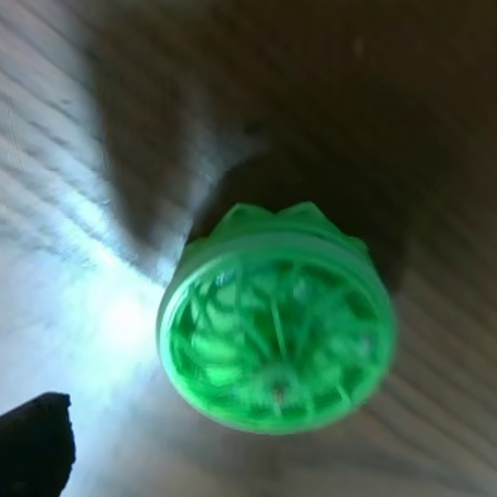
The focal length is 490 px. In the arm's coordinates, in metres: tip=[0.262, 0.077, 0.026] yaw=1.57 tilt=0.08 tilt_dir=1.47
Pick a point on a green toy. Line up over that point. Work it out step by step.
Green toy: at (279, 324)
Where the gripper would land: (289, 387)
Offset right in the picture ≈ -0.002 m
Offset up in the picture ≈ 0.015 m
Picture right, in the arm's axes = (cos(yaw), sin(yaw)) = (cos(1.57), sin(1.57)) = (0.001, 1.000)
Picture up, in the arm's axes = (-sin(yaw), cos(yaw)) = (-1.000, 0.001)
Move = offset right * picture right + offset up * picture up = -0.002 * (0.001, 1.000) + 0.015 * (-1.000, 0.001) = (-0.015, -0.002) m
Goal = tip + move = (0.262, 0.077) + (-0.015, -0.002) = (0.247, 0.075) m
Length of the move = sqrt((-0.015)^2 + (-0.002)^2) = 0.015 m
Lined up before the move (within 0.02 m)? 0.015 < 0.02, so yes
